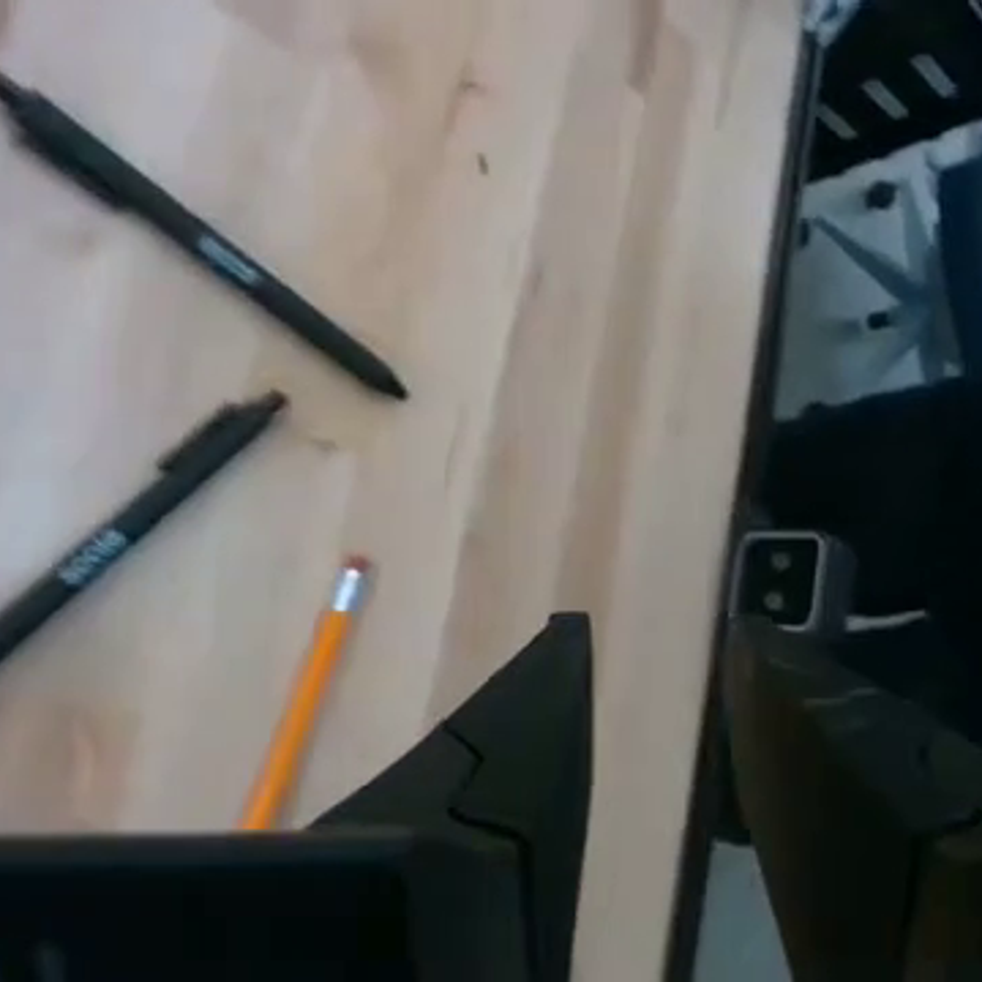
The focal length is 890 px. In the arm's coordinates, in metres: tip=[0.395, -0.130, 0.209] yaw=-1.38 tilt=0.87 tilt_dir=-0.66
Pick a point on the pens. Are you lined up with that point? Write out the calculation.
Pens: at (61, 590)
Spot straight below the gripper: (185, 658)
Error right in the image ≈ -0.033 m
Error up in the image ≈ 0.017 m
Image right, in the arm's axes = (cos(yaw), sin(yaw)) = (cos(-1.38), sin(-1.38)) = (0.190, -0.982)
Image up, in the arm's axes = (-sin(yaw), cos(yaw)) = (0.982, 0.190)
Move = error right × image right + error up × image up = -0.033 × (0.190, -0.982) + 0.017 × (0.982, 0.190) = (0.010, 0.036) m
Goal = tip + move = (0.395, -0.130) + (0.010, 0.036) = (0.405, -0.094) m
Distance to move = √(0.010² + 0.036²) = 0.037 m
Lined up (within 0.02 m)? 0.037 ≥ 0.02, so no
